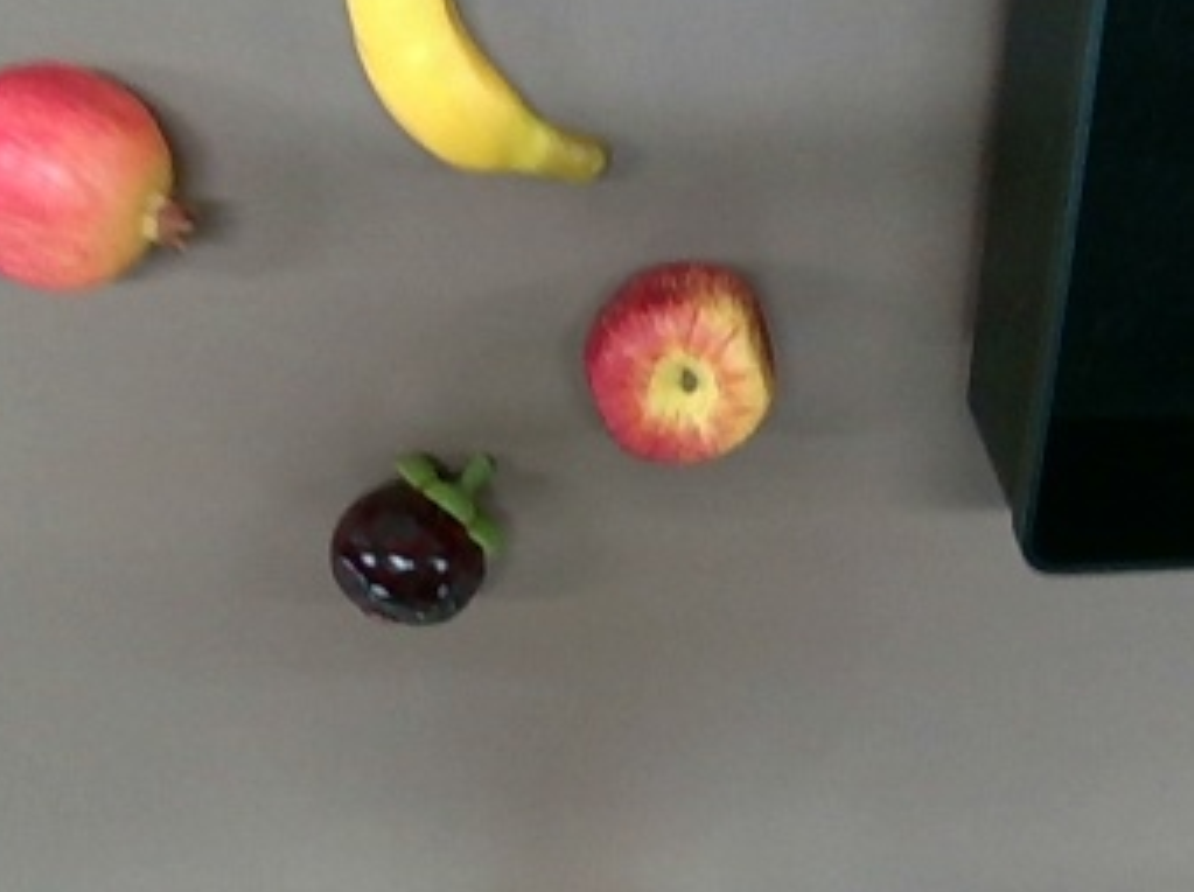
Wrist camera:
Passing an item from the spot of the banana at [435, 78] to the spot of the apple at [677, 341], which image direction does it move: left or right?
right
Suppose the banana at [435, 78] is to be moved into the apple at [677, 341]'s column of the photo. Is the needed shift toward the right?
yes
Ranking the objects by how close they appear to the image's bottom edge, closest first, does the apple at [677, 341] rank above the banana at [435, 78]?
yes
